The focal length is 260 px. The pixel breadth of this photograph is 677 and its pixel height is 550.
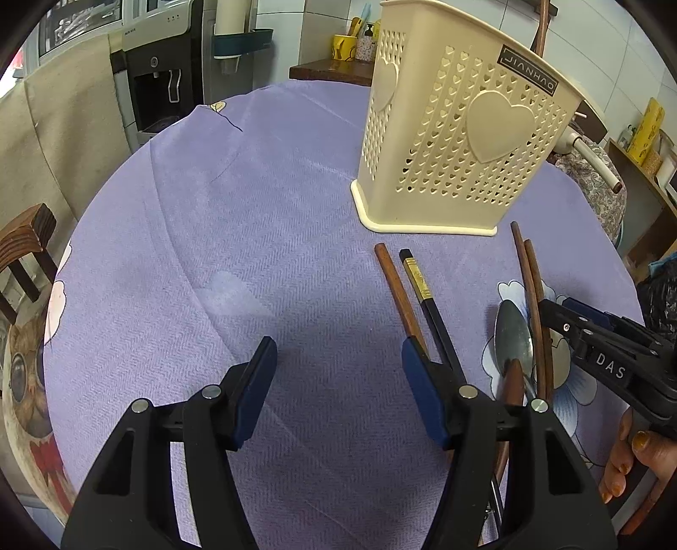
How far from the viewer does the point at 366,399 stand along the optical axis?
11.7 cm

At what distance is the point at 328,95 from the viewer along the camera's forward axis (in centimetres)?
34.2

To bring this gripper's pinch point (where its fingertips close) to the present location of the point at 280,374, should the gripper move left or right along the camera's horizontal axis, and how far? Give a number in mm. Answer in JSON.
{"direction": "left", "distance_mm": 28}

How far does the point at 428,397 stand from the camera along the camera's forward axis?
0.076 meters

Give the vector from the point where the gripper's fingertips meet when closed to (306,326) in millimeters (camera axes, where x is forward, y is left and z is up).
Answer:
(5, 16, 7)

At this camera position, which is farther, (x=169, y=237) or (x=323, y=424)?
(x=169, y=237)

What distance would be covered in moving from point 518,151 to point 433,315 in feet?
0.415

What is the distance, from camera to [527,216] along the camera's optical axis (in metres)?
0.236

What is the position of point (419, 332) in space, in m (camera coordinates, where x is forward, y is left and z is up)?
(0.139, -0.046, -0.033)

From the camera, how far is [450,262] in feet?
0.579

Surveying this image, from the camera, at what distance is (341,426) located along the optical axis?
0.107 meters

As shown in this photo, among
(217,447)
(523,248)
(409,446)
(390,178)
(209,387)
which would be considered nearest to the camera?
(217,447)

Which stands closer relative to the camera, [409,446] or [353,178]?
[409,446]

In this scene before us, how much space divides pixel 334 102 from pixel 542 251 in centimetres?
34.0

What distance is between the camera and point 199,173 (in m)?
0.200

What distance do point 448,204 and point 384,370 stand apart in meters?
0.123

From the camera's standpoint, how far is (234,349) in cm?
12.2

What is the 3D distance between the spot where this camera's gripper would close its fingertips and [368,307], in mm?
29

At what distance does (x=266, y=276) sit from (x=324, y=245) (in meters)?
0.043

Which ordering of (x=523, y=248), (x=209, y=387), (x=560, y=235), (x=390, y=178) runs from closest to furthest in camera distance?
(x=209, y=387) < (x=390, y=178) < (x=523, y=248) < (x=560, y=235)

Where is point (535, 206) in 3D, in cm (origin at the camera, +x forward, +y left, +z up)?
(25.6, -25.4, 8.6)

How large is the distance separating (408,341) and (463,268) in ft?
0.319

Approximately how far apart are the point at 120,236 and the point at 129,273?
0.147ft

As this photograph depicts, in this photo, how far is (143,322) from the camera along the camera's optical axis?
119mm

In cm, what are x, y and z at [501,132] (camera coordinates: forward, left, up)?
(11.7, -9.9, 8.5)

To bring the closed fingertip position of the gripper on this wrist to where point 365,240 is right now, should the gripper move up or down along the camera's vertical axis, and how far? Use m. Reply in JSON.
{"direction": "up", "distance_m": 0.057}
